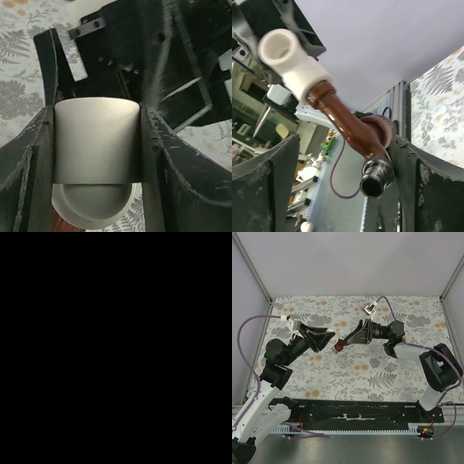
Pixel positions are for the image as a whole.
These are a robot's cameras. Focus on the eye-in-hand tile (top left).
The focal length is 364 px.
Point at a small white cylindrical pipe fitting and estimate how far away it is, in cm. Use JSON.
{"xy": [97, 134], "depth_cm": 12.7}
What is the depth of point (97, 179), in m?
0.12
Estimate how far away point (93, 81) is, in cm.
30.1
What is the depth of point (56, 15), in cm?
87.4
